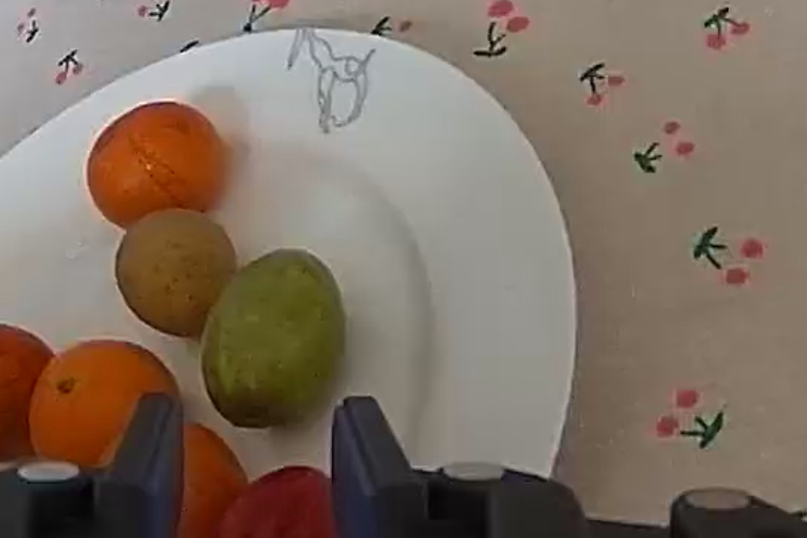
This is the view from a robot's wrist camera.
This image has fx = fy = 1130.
If a pan meant to centre the green fruit at (272, 345) went the wrong way, which edge of the view would the green fruit at (272, 345) drift toward, right or left?
Left.

If a marble started at the green fruit at (272, 345) and rolled straight toward the right edge of the photo, would it cross the photo's centre line?
Yes.

